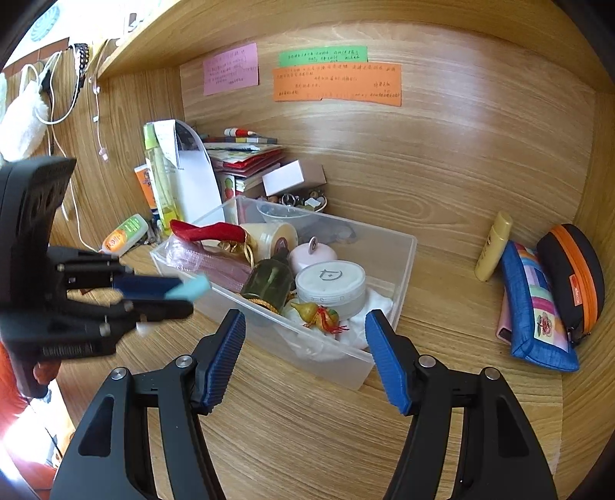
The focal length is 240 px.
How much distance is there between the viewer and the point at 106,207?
34.9cm

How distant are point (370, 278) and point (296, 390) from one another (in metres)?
0.169

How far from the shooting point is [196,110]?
419mm

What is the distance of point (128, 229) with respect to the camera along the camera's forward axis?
36.9 cm

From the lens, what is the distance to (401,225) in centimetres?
35.5

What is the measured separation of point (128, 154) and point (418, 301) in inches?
22.45

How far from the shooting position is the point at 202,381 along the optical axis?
0.065 m

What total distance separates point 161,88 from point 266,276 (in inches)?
19.43

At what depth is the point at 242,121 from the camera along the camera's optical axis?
0.389 meters

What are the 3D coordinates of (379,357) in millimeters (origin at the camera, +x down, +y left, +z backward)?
(42, -32, -90)

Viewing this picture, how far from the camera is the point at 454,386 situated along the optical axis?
6.0 centimetres

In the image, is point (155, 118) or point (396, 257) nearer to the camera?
point (396, 257)

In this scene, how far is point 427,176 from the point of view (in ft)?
0.968

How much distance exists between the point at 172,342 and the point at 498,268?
474 millimetres

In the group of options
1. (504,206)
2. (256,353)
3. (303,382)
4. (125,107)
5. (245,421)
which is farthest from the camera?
(125,107)

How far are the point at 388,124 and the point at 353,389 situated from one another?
1.071ft

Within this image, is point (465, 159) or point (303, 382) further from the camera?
point (465, 159)

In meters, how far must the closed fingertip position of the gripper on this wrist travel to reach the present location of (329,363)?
0.068

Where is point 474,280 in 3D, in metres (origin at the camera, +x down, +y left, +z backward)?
(0.035, -0.248, -0.281)

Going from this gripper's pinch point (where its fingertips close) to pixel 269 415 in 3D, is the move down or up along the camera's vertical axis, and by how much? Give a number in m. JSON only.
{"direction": "down", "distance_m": 0.099}

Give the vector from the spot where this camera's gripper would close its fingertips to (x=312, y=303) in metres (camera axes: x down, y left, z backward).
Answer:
(0.002, -0.006, -0.062)

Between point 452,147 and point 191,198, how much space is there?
423mm

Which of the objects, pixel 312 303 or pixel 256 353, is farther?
pixel 256 353

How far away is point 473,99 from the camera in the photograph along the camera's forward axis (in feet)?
0.649

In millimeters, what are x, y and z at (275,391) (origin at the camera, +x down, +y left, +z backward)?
(121, 25, -188)

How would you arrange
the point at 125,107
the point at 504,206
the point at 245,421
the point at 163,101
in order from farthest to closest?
the point at 163,101, the point at 125,107, the point at 504,206, the point at 245,421

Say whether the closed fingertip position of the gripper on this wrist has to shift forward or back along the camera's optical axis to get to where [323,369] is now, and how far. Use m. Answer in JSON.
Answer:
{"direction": "forward", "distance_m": 0.056}
